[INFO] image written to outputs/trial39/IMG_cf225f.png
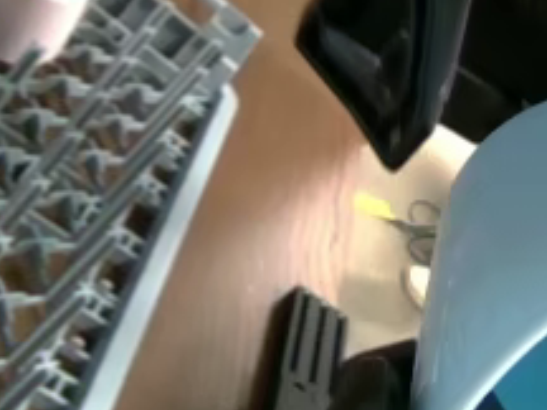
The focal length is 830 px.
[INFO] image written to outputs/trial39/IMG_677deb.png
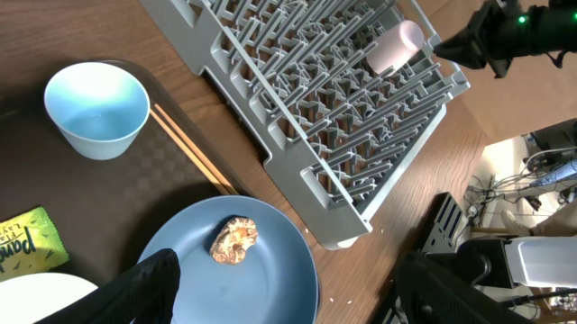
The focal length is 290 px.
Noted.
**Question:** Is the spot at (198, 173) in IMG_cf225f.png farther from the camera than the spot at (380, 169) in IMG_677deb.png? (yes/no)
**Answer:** yes

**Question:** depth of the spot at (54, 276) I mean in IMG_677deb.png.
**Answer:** 0.229m

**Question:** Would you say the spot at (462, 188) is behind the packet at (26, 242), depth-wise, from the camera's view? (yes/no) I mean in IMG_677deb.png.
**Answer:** yes

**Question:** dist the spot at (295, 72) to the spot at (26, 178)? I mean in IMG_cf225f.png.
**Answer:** 0.468m

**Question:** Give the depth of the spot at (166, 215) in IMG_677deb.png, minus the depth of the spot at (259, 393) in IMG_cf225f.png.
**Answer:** -0.334m

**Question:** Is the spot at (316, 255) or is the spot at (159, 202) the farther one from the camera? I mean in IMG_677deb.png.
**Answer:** the spot at (316, 255)

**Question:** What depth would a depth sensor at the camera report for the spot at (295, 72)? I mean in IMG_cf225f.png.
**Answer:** 1.007m

